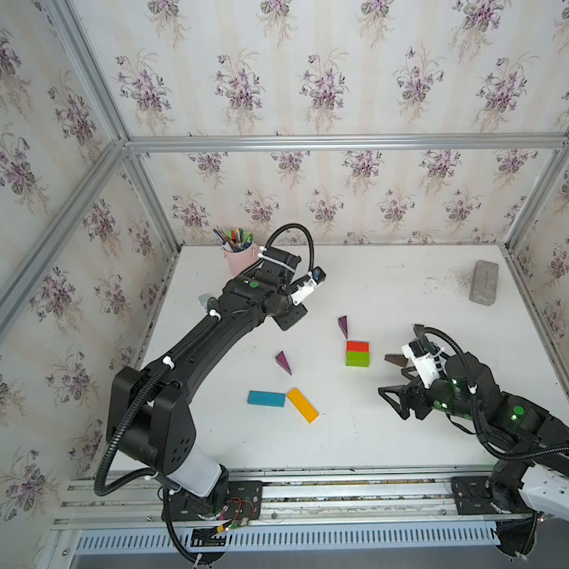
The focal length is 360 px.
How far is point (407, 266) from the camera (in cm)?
117.2
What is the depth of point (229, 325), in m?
0.53
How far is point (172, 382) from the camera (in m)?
0.44
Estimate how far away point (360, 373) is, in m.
0.93
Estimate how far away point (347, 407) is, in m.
0.87
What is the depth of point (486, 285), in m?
1.08
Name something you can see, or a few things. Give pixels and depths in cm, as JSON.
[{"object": "purple triangle block", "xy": [281, 358], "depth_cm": 93.1}, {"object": "green rectangular block", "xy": [353, 358], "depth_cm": 93.9}, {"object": "teal rectangular block", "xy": [277, 399], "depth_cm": 88.5}, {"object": "yellow rectangular block", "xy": [303, 406], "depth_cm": 88.0}, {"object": "colourful pens bundle", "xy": [239, 240], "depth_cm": 109.1}, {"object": "grey rectangular stone block", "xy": [483, 285], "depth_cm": 108.5}]
